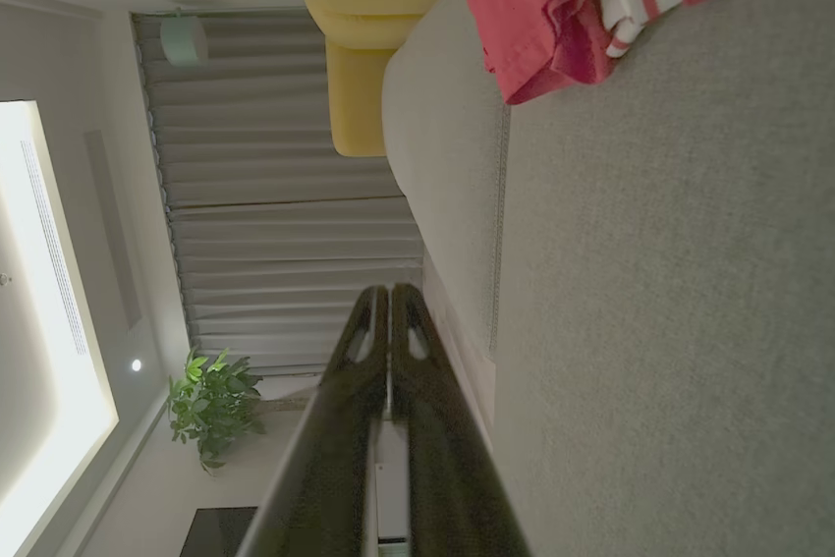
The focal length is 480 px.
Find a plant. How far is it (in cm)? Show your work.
Position in the image: (211, 402)
Edge pixels: (170, 415), (255, 406)
Span in pixels = √((255 - 170)² + (415 - 406)²) = 85 px
Actual span ≈ 58.6 cm
Distance from the camera = focal length · actual span / span in pixels = 480 · 58.6 / 85 = 330.9 cm
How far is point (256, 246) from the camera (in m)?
3.911
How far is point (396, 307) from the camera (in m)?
0.095
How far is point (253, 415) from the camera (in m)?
3.680
